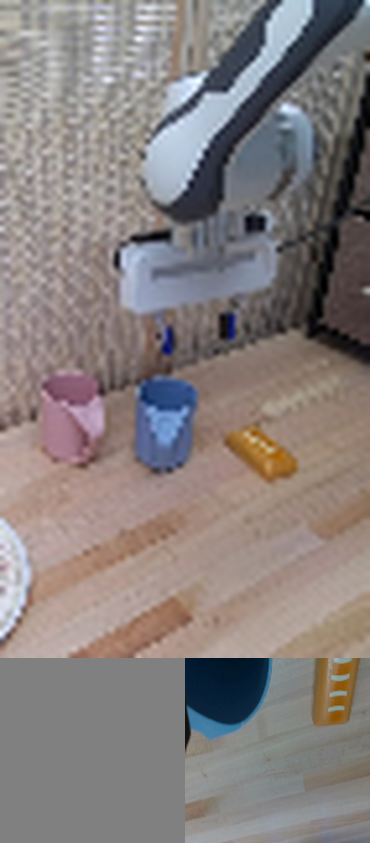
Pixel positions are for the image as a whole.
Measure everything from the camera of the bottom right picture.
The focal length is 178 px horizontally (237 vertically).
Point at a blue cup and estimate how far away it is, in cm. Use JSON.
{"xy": [224, 690], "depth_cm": 15.5}
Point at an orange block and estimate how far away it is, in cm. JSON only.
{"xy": [334, 687], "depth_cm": 21.2}
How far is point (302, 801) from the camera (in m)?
0.35
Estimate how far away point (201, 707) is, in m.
0.14
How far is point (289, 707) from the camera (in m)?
0.25
